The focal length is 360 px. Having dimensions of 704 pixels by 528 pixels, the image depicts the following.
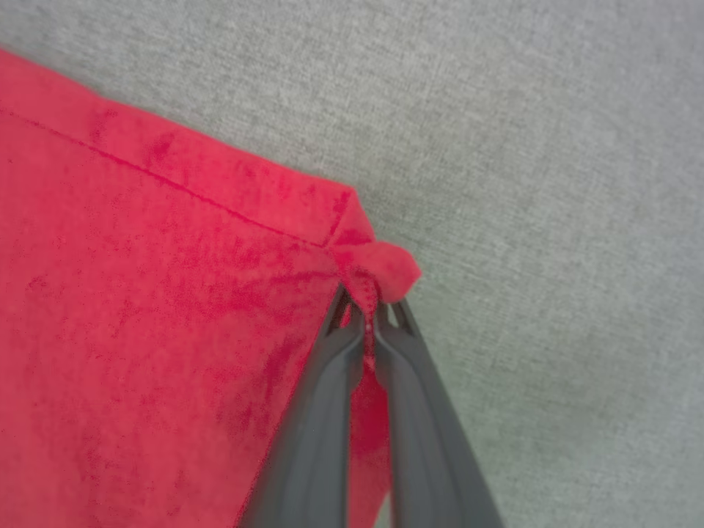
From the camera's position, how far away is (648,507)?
141mm

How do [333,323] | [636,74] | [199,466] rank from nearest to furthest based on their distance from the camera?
[333,323] < [199,466] < [636,74]

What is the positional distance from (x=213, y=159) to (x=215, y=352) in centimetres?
5.5

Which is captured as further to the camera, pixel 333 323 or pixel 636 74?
pixel 636 74

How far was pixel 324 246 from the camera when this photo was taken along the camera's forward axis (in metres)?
0.106

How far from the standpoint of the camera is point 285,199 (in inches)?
4.10

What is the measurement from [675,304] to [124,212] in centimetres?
19.6

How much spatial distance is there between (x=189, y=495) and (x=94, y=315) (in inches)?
2.35

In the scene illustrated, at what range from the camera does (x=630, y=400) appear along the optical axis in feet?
0.440

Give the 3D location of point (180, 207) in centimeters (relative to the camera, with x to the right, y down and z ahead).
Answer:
(-4.8, -1.6, 10.2)

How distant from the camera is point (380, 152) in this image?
0.367 ft

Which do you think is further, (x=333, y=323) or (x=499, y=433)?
(x=499, y=433)

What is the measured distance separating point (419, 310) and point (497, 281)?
0.029 meters

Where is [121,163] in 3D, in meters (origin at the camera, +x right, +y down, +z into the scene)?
(-0.063, -0.028, 0.099)

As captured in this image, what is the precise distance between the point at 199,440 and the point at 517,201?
12.6cm

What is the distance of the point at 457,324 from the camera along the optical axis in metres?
0.119

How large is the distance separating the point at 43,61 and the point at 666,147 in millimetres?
209

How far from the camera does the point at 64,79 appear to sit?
94 millimetres

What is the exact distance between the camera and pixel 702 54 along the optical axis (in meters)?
0.134

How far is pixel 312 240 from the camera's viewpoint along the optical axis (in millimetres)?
106

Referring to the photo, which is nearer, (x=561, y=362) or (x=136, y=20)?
(x=136, y=20)

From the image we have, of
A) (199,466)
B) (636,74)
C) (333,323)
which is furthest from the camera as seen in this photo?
(636,74)

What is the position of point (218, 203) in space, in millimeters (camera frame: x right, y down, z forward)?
(-38, -17, 102)
